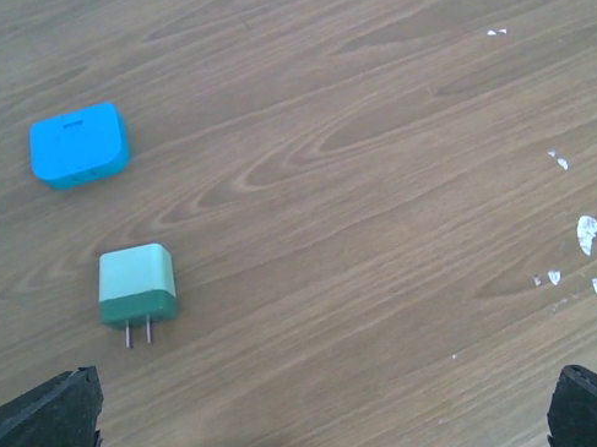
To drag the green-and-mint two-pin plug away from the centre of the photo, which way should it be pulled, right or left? left
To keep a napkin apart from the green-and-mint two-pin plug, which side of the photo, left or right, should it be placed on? right
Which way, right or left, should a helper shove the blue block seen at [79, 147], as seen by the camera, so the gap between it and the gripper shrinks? right
